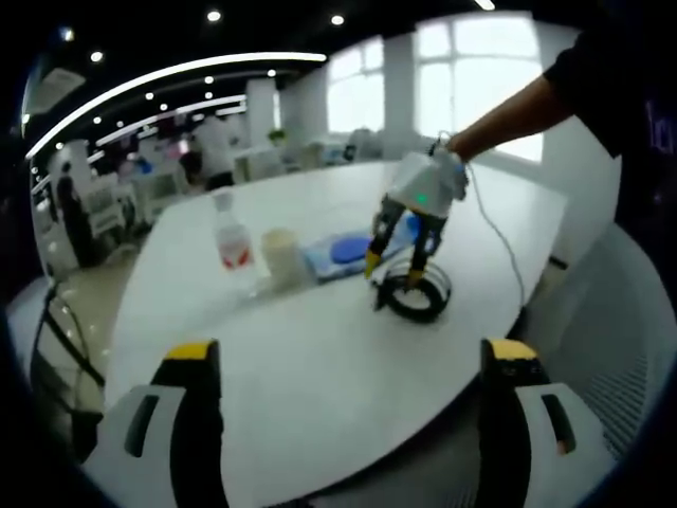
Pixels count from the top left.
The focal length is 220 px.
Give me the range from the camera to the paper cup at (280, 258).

13.4 inches

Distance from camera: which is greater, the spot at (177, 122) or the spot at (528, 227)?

the spot at (177, 122)

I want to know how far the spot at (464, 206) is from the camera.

28.4 inches

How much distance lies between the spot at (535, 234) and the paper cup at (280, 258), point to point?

29.2 inches

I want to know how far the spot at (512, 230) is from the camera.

22.0 inches

